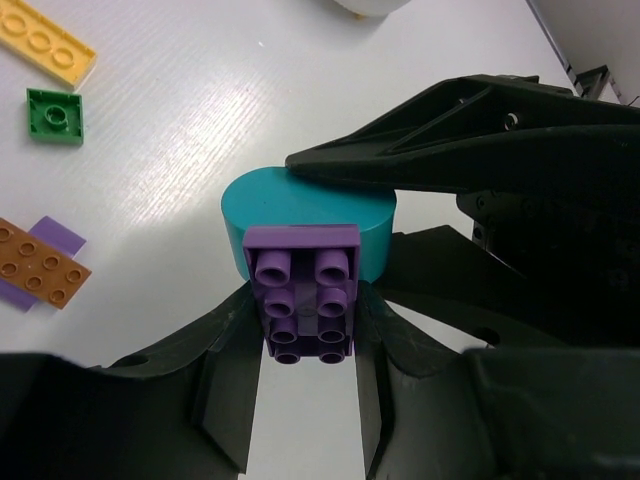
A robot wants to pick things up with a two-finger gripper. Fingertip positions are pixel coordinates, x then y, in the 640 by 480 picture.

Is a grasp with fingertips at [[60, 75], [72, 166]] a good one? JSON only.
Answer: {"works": true}

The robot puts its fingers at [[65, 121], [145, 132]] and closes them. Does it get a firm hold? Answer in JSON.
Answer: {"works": false, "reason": "finger_hits_object"}

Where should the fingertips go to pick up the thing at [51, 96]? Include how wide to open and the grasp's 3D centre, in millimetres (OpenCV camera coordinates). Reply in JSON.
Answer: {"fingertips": [[10, 115], [100, 125]], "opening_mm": 54, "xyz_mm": [-192, -90, 279]}

